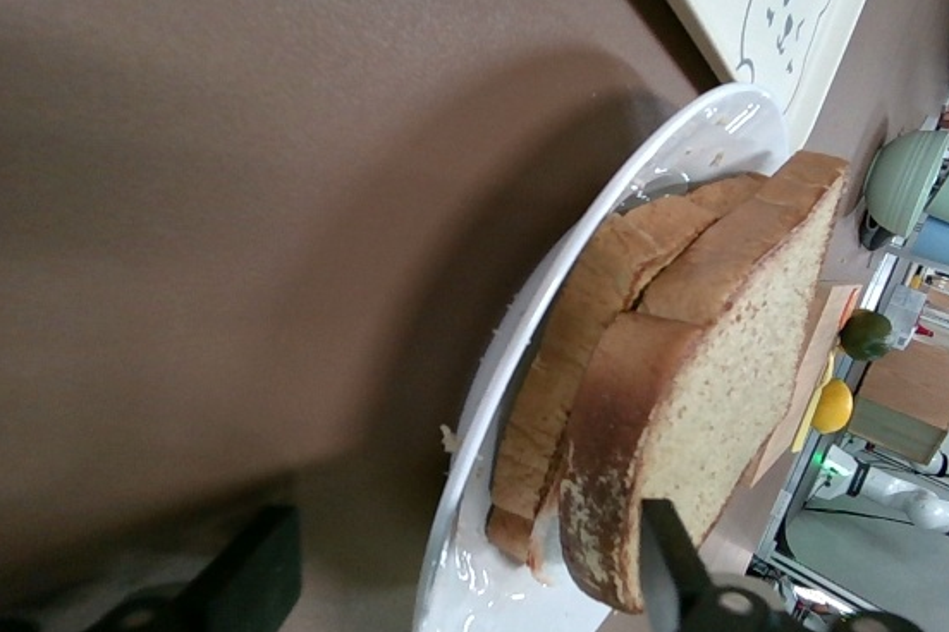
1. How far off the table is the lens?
9.3 cm.
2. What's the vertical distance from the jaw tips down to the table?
2.2 cm.
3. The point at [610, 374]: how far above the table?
4.0 cm.
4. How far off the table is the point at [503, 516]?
1.6 cm.
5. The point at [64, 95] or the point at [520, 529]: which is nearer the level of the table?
The point at [64, 95].
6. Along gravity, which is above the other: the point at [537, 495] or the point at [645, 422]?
The point at [645, 422].
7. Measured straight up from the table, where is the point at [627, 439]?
5.0 cm.
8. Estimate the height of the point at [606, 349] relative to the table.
3.7 cm.
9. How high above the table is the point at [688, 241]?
3.6 cm.
